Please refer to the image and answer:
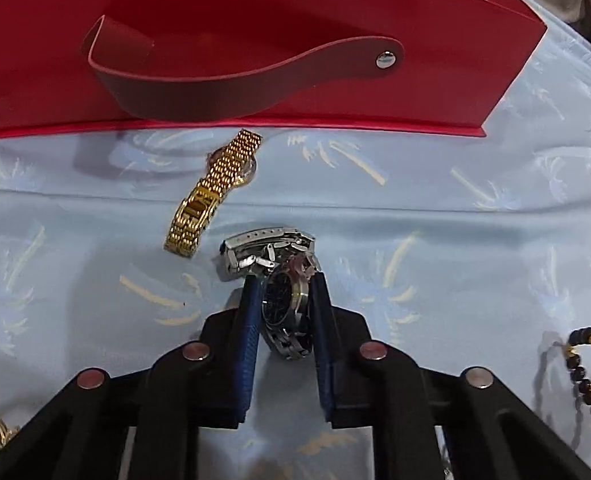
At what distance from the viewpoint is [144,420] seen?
0.06 m

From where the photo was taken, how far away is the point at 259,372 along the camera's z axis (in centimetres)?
11.9

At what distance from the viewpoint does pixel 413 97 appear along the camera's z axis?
0.17 metres

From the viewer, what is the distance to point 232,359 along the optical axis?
83 millimetres

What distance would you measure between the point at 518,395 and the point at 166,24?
22.3cm

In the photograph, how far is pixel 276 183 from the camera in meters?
0.16

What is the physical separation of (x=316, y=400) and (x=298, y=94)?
138 mm

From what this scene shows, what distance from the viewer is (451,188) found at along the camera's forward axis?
0.18 meters

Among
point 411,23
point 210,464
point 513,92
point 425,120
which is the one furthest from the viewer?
point 513,92

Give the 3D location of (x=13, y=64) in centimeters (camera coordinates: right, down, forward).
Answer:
(-13.4, -7.8, 10.9)

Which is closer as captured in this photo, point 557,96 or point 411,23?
point 411,23

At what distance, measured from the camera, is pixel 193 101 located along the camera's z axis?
11.6cm

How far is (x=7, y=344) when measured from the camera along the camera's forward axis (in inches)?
3.91

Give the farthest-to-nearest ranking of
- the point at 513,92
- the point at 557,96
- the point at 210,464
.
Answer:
the point at 557,96
the point at 513,92
the point at 210,464

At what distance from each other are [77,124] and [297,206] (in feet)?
0.41

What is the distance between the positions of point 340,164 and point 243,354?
0.12 meters

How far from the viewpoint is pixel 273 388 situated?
116mm

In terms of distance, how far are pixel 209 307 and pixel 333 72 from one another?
0.371 feet

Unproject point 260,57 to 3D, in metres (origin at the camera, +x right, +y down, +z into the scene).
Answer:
(-0.015, -0.079, 0.138)

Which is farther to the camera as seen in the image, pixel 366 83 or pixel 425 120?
pixel 425 120

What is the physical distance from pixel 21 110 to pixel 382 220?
0.20 m

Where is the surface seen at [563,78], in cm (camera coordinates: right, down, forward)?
(33.7, -18.4, 30.4)

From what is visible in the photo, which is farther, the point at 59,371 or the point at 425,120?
the point at 425,120
